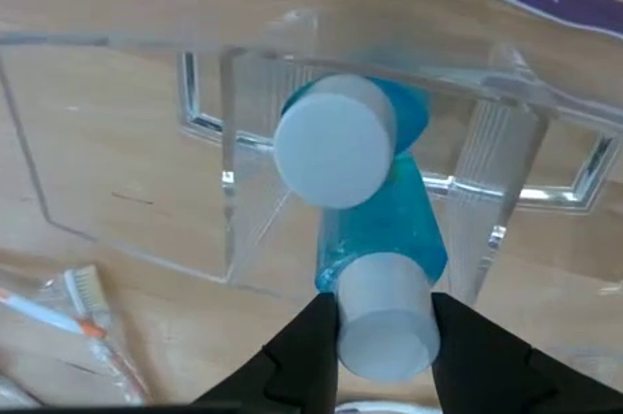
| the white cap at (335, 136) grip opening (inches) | 0.9 |
